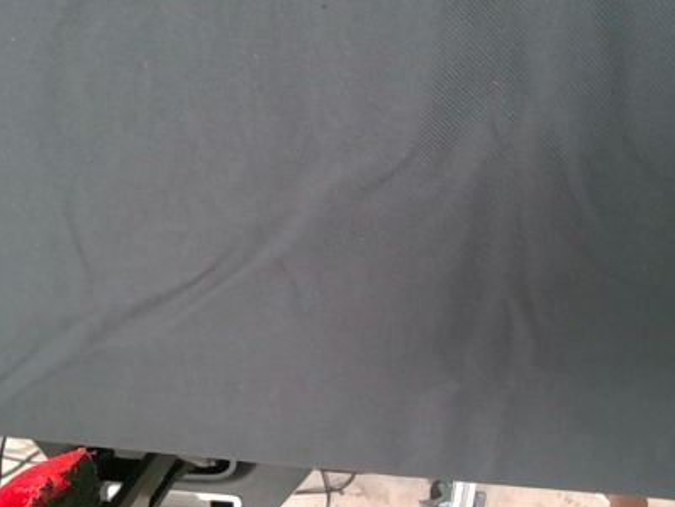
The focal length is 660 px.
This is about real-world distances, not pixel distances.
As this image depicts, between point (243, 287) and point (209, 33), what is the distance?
86mm

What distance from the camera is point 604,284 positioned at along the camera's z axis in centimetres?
22.8

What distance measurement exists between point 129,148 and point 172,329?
0.069 meters

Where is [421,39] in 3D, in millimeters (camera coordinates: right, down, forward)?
(25, -64, 203)

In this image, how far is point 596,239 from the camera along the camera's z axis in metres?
0.223

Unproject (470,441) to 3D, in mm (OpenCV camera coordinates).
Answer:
(54, 77, 259)

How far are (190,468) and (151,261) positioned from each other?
27.82 inches

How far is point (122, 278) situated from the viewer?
0.797ft

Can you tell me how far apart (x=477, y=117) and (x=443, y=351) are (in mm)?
86

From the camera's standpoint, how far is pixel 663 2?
19.4cm

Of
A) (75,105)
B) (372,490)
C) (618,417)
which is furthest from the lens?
(372,490)

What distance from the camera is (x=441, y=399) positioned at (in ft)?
0.828

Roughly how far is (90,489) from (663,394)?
222mm

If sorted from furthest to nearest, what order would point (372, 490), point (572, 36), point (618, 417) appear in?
1. point (372, 490)
2. point (618, 417)
3. point (572, 36)

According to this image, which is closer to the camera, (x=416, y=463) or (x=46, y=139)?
(x=46, y=139)

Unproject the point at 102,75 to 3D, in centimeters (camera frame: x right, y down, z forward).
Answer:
(-7.4, -5.6, 21.5)

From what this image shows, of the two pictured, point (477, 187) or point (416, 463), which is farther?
point (416, 463)

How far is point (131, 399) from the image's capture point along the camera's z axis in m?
0.264

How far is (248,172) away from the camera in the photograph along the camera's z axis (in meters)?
0.224

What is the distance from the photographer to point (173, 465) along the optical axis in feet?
2.633

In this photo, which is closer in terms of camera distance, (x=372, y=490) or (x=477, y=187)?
(x=477, y=187)

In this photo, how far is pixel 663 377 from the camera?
24.0cm

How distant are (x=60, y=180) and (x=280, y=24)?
93 mm
